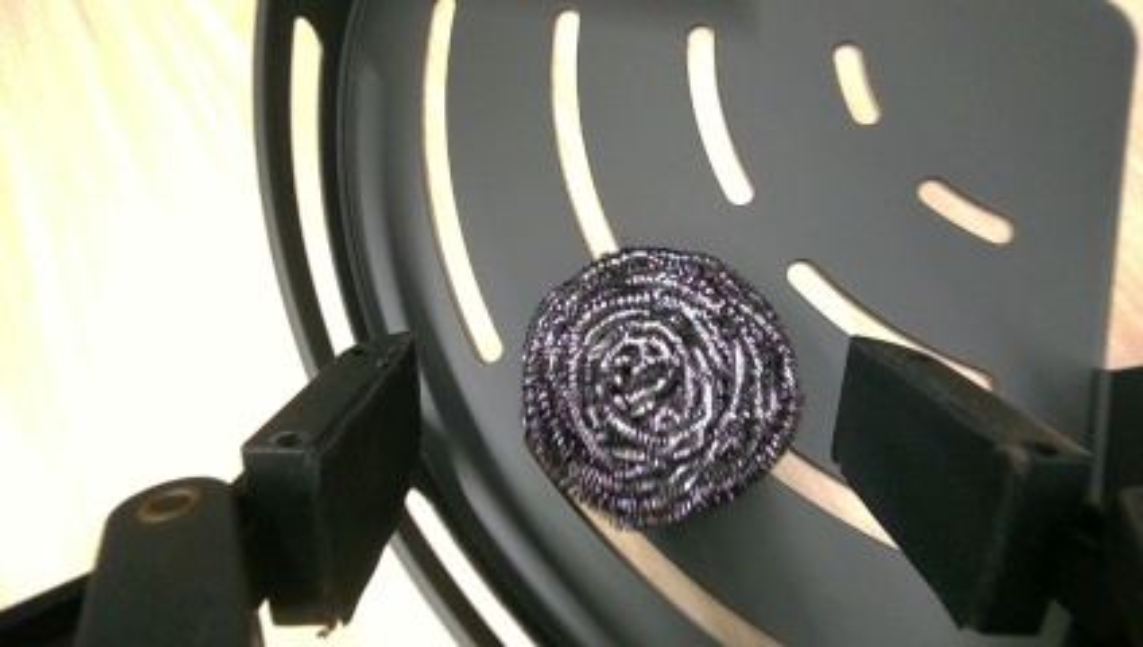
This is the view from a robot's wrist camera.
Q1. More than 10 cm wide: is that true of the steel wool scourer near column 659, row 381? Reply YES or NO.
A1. NO

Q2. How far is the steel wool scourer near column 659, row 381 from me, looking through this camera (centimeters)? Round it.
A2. 11 cm

